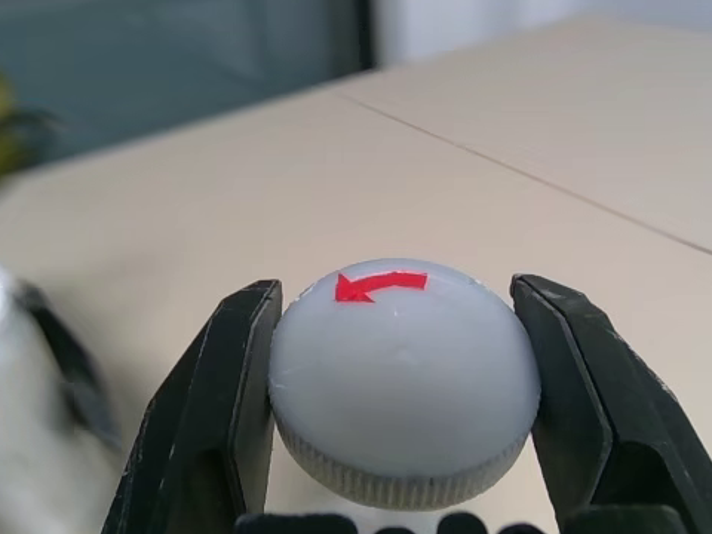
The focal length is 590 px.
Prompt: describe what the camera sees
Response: A black two-finger gripper is around a round grey-white cap marked with a red curved arrow, over a beige surface with a thin seam and blurry objects at the left.

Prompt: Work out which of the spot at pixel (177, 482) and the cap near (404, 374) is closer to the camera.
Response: spot at pixel (177, 482)

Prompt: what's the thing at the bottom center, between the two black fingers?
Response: a round grey-white cap with ridged sides

